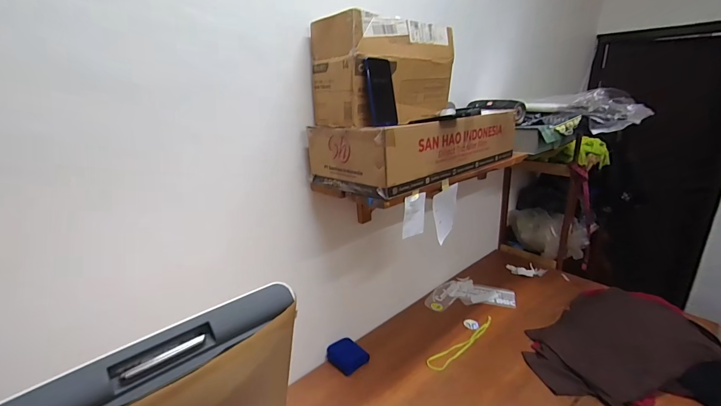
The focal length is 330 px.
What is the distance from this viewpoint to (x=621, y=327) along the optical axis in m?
1.122

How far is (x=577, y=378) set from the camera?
103.7 cm

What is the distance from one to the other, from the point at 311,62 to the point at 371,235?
0.695 m

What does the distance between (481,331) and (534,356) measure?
0.635ft

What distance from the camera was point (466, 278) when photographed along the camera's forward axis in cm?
159.0

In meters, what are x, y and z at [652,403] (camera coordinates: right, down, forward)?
(0.838, 0.575, 0.947)

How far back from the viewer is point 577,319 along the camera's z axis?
47.59 inches

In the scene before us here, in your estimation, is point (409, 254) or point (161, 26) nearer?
point (161, 26)

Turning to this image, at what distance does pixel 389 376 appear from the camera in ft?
3.640

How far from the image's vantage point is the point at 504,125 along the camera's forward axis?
3.336 feet

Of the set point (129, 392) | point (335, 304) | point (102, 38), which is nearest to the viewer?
point (129, 392)

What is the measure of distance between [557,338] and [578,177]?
751mm

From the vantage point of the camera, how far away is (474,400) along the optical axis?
100.3 centimetres

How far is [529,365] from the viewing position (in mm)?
1115

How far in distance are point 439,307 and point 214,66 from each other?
4.023 ft

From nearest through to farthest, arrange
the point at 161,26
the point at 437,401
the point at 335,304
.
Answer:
the point at 161,26 → the point at 437,401 → the point at 335,304

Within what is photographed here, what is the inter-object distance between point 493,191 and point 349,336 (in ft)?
3.609

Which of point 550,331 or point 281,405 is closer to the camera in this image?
point 281,405

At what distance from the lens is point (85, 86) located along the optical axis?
573mm

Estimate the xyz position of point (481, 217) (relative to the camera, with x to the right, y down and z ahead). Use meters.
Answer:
(0.666, 0.078, 1.821)

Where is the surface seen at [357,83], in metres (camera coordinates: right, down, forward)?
(-0.007, -0.275, 0.759)

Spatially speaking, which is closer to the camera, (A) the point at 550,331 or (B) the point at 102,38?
(B) the point at 102,38

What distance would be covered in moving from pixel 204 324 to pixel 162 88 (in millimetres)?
474
